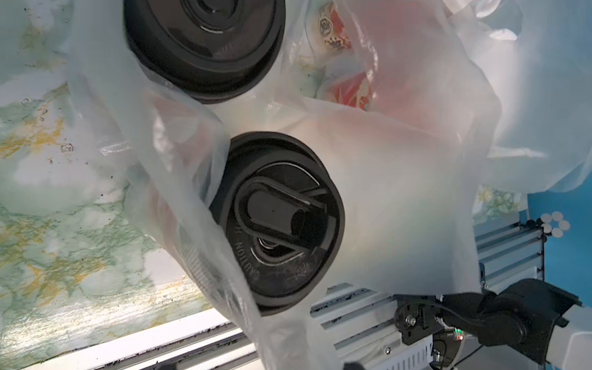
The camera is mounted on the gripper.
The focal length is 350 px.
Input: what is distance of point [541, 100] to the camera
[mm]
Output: 216
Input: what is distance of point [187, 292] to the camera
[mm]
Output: 329
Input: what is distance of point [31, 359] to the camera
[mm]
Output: 253
